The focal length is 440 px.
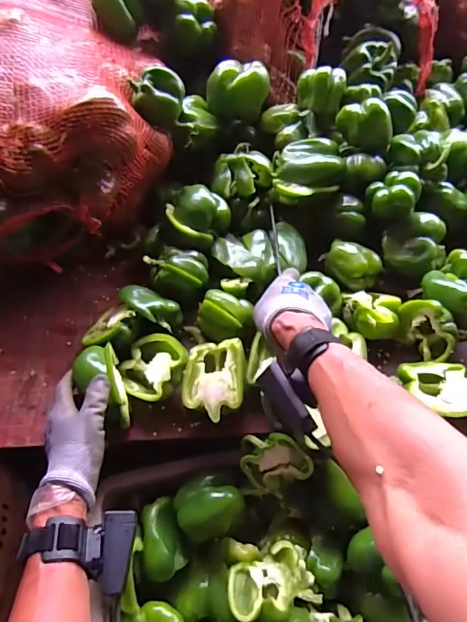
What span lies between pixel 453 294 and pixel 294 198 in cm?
24.3

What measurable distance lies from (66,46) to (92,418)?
510 millimetres

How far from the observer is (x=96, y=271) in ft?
2.18

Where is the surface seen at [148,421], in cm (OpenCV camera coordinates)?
(-10.4, 13.5, 54.4)

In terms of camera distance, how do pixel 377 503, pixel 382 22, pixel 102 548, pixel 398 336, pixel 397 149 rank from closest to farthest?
1. pixel 377 503
2. pixel 102 548
3. pixel 398 336
4. pixel 397 149
5. pixel 382 22

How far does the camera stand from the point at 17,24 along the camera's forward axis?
0.59 m

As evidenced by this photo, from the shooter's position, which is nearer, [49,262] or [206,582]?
[206,582]

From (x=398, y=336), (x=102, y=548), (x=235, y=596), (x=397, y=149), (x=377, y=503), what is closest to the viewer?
(x=377, y=503)

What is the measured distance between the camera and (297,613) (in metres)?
0.48

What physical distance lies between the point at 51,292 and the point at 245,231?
0.963ft

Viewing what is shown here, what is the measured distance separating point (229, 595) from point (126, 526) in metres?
0.15

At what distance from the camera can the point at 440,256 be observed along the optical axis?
64.5 centimetres

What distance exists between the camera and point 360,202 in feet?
2.12

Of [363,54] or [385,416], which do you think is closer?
[385,416]

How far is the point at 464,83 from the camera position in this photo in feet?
2.78

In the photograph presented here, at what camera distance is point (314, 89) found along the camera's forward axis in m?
0.67

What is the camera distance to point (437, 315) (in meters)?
0.55

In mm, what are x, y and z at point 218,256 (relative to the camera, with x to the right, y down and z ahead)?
(-21, -75, 616)

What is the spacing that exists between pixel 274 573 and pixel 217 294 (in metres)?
0.33

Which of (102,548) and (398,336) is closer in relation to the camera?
(102,548)

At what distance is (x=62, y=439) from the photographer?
0.44m

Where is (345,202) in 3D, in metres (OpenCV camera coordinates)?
(0.165, -0.160, 0.653)

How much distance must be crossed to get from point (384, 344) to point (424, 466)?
36.4cm
